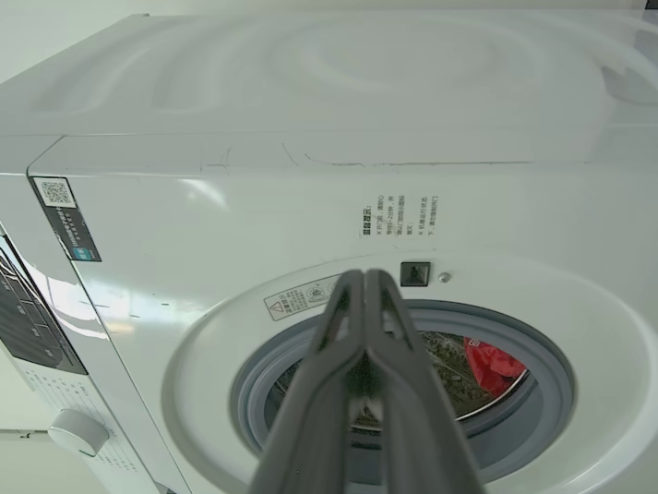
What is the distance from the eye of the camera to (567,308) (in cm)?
35.5

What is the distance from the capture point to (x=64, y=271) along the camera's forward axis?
1.090 feet

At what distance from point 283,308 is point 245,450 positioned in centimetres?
22.9

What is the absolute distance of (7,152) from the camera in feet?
1.007

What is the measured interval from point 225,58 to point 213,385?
0.329 meters

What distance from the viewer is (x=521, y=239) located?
292 mm

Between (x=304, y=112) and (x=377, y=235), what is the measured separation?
4.57 inches

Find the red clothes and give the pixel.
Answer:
(496, 364)

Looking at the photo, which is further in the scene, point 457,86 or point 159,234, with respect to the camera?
point 457,86

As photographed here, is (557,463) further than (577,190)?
Yes

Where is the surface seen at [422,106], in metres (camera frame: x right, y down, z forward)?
(0.071, -0.107, 0.345)

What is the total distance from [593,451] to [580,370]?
0.516 feet

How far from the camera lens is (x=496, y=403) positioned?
22.63 inches

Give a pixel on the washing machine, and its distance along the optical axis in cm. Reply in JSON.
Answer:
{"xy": [418, 115], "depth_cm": 32.9}

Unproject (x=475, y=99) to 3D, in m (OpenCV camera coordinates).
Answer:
(0.116, -0.118, 0.356)

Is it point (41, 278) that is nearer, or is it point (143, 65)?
point (41, 278)

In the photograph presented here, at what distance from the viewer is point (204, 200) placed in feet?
0.946

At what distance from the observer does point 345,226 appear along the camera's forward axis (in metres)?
0.293

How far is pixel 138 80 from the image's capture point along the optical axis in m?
0.421
